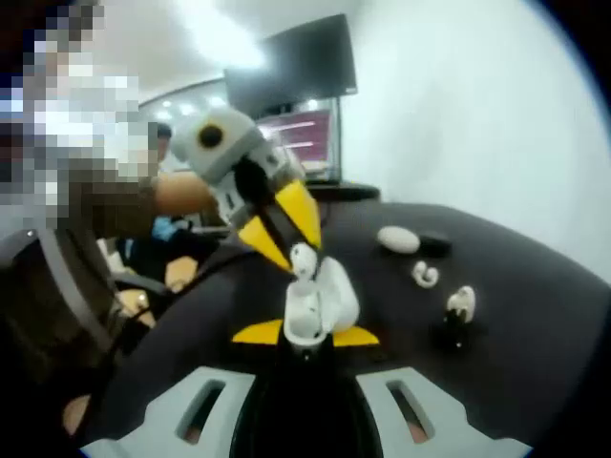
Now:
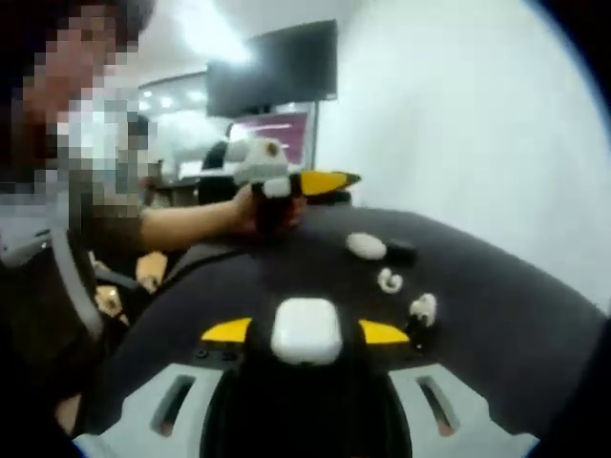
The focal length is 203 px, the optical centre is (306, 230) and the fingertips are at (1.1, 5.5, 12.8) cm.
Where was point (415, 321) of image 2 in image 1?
[454, 316]
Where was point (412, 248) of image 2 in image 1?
[447, 240]
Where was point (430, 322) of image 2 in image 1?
[469, 318]
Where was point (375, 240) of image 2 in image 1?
[407, 234]
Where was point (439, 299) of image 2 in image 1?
[478, 292]
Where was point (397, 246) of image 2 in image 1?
[431, 239]
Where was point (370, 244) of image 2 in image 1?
[403, 238]
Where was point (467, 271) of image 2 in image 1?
[503, 263]
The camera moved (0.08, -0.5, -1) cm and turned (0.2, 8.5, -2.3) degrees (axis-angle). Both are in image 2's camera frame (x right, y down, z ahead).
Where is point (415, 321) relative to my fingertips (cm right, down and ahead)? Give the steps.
Same point in image 1: (454, 316)
Lens distortion: too large to triangulate
Estimated depth ~ 13.8 cm
Right of the camera ~ 9.1 cm
Down from the camera ~ 7.5 cm
From the fingertips = (right, down, depth) - fingertips = (9.1, 7.5, 13.8) - (1.1, 5.5, 12.8) = (8.0, 2.0, 1.0) cm
Between the fingers? no
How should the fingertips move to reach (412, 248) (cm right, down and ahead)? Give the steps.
Same point in image 1: (447, 240)
Lens distortion: too large to triangulate
Estimated depth ~ 27.5 cm
Right of the camera ~ 16.1 cm
Down from the camera ~ 2.7 cm
From the fingertips = (right, down, depth) - fingertips = (16.1, 2.7, 27.5) - (1.1, 5.5, 12.8) = (15.0, -2.8, 14.7) cm
Between the fingers? no
